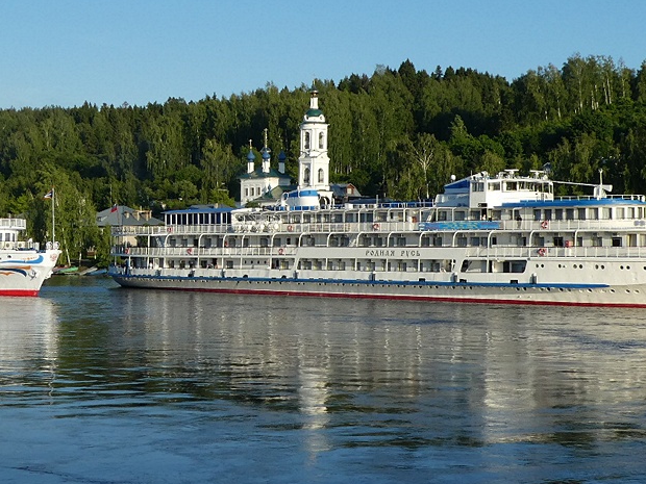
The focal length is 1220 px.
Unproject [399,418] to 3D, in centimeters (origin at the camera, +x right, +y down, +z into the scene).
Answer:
(228, 530, 3722)

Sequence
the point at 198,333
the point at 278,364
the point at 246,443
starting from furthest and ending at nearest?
the point at 198,333
the point at 278,364
the point at 246,443

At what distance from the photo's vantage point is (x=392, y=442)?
33.1 meters

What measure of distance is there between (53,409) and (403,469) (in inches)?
548

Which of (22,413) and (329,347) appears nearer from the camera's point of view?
(22,413)

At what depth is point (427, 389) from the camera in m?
44.0

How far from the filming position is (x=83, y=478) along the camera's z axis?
2862 centimetres

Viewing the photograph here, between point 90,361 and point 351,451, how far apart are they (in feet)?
78.1

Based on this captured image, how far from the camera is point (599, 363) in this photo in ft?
172

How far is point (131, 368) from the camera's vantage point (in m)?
50.5

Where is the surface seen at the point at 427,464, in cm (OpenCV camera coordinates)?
(252, 539, 3019)

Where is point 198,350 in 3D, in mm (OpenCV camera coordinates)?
(-6018, 5211, 58969)

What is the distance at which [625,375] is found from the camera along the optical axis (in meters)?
48.3

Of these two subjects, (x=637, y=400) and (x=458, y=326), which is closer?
(x=637, y=400)

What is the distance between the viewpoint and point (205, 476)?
2884cm

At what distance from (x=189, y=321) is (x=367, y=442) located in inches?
1827

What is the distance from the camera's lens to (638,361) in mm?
52955

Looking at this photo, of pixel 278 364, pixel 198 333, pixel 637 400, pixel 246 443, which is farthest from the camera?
pixel 198 333

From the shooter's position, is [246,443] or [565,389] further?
[565,389]

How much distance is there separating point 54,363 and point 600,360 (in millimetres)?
23440

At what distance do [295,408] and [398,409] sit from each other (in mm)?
3272

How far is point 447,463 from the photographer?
3039 cm

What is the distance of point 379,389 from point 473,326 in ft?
98.6
